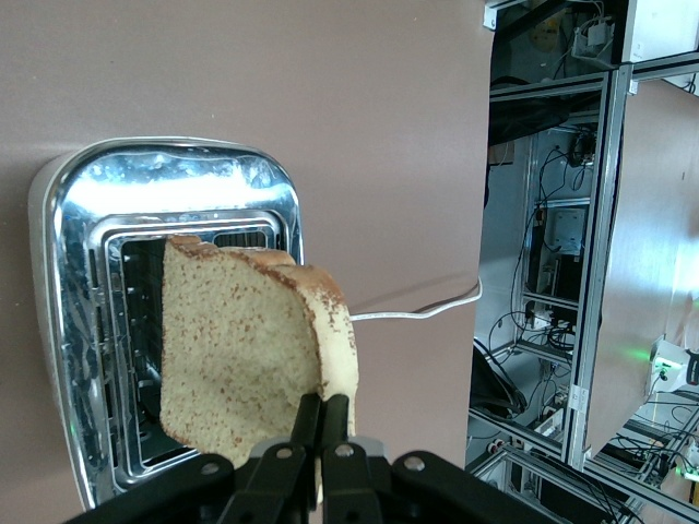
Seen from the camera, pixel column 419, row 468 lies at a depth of 10.6 cm.
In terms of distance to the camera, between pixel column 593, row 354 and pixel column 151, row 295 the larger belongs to pixel column 593, row 354.
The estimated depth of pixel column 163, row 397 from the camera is 20.6 cm.
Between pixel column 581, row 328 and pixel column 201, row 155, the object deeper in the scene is pixel column 581, row 328.
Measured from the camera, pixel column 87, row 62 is 34.6 cm away.
